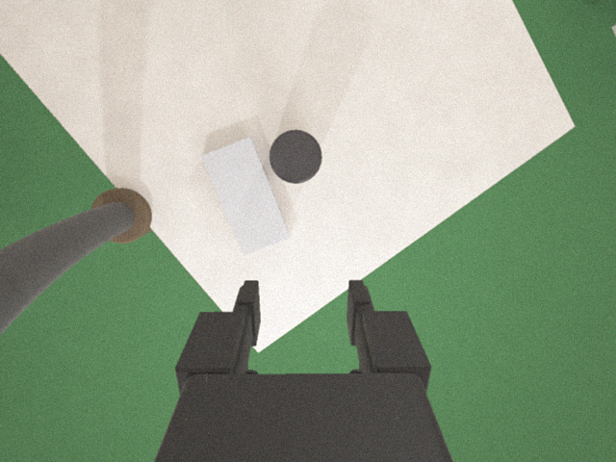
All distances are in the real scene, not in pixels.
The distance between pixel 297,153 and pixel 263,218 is 5.8 inches.
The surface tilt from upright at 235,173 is 90°.
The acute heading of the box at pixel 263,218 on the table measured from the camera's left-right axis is 69°.
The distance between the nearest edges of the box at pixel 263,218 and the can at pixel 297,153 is 0.6 inches.
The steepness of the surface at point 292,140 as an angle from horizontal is 0°.
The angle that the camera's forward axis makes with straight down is 13°.
